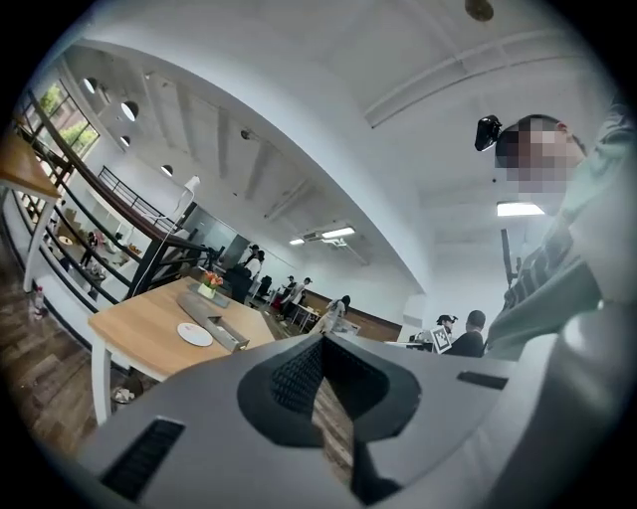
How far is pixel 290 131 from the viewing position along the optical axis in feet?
3.43

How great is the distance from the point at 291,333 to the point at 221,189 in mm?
6354

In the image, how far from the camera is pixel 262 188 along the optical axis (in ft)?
15.66

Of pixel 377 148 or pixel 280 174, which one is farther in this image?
pixel 280 174

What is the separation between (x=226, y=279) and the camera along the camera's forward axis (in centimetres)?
222.9

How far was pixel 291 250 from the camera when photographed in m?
6.67

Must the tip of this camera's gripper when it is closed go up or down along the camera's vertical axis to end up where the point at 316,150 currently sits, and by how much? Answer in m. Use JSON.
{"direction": "up", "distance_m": 1.016}

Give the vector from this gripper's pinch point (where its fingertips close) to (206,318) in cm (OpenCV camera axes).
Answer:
(-52.8, 23.1, 46.2)

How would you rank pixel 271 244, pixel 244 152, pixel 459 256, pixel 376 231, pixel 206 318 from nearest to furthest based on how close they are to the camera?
pixel 206 318
pixel 376 231
pixel 459 256
pixel 244 152
pixel 271 244

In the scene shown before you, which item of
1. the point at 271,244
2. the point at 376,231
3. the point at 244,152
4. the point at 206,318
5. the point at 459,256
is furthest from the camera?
the point at 271,244

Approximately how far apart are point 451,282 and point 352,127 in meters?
3.08

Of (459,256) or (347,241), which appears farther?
(347,241)

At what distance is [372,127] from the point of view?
1.62 meters

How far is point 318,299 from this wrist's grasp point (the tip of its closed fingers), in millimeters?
5393

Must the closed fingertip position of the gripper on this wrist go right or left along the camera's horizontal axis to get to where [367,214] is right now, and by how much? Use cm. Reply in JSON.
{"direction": "right", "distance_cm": 50.6}

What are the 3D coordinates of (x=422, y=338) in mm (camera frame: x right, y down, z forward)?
(270, 213, 320)

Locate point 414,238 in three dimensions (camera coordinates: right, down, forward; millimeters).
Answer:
(1532, -309, 2173)

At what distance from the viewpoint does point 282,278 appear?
5.94 m

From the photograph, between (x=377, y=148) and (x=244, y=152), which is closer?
(x=377, y=148)

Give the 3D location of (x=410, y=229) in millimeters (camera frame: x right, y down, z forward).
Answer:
(1420, -438, 2110)

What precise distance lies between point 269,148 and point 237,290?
10.693ft

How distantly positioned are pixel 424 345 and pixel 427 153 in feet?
8.07

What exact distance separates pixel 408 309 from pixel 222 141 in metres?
6.51

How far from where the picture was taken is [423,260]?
2370 mm

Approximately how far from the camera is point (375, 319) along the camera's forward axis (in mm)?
3327

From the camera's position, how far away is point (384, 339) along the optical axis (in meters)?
2.89

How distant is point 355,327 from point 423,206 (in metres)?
2.77
